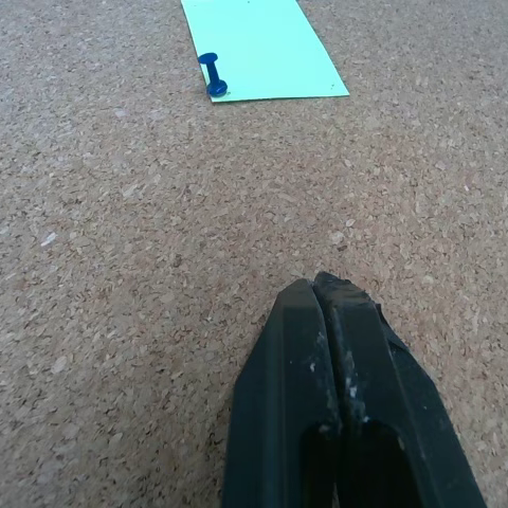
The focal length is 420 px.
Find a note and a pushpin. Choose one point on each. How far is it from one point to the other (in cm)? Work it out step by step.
Note: at (261, 48), depth ≈ 17.1 cm
Pushpin: at (214, 76), depth ≈ 14.6 cm
Difference across the image ≈ 2.7 cm
Depth difference = 17.1 - 14.6 = 2.5 cm
Distance = sqrt(difference across the image^2 + depth difference^2) = sqrt(2.7^2 + 2.5^2) = 3.7 cm
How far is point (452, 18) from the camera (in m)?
0.197
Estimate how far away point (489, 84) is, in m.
0.168
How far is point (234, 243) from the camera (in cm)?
11.5
